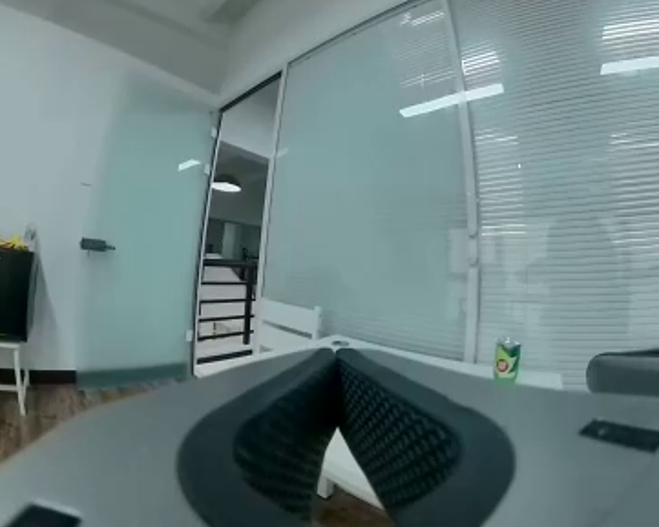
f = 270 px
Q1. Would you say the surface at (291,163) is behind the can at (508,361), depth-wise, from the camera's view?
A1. Yes.

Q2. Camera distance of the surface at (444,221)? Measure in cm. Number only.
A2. 90.5

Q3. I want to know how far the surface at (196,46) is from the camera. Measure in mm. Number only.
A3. 1867

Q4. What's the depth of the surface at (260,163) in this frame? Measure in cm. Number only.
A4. 277.3

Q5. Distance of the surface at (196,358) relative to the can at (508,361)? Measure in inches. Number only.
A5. 87.2

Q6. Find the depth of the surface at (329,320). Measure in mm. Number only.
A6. 1211

